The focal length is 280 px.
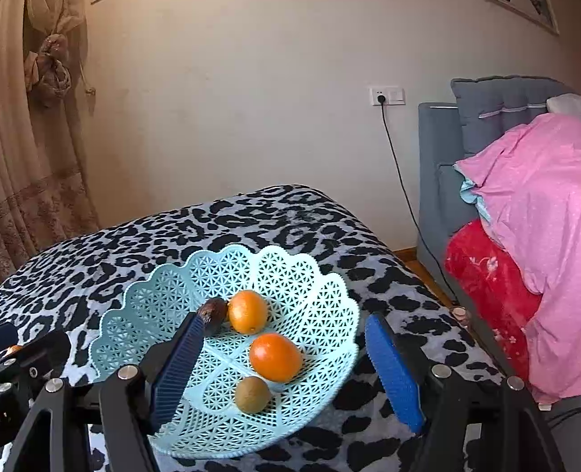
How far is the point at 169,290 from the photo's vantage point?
10.37 inches

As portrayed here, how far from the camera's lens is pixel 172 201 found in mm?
1237

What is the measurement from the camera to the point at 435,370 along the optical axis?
2.78 inches

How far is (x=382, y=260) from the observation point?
31.7 centimetres

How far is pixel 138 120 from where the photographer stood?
3.472 ft

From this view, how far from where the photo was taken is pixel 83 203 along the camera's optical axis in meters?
1.12

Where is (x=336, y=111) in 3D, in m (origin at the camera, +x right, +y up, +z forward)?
(0.210, 0.565, 1.148)

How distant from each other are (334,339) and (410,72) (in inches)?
53.99

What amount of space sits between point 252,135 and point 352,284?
102.9 cm

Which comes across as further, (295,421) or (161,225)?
(161,225)

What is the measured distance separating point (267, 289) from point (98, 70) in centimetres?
139.6

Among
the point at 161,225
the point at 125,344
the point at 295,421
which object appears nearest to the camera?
the point at 295,421

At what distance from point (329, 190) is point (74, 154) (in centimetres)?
130.4

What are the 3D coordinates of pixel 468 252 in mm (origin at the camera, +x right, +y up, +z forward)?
(742, -62, 973)

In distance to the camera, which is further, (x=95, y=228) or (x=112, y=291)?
(x=95, y=228)

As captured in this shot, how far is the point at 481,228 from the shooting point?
37.65 inches

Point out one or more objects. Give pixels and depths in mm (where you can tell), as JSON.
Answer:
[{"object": "kiwi", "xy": [253, 394], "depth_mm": 167}, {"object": "dark passion fruit", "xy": [213, 310], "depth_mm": 236}, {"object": "light blue lattice basket", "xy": [312, 275], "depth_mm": 252}, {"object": "grey headboard", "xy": [505, 100]}, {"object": "curtain", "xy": [2, 131]}, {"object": "red pillow", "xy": [492, 284], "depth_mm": 815}]

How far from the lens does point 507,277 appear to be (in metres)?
0.76
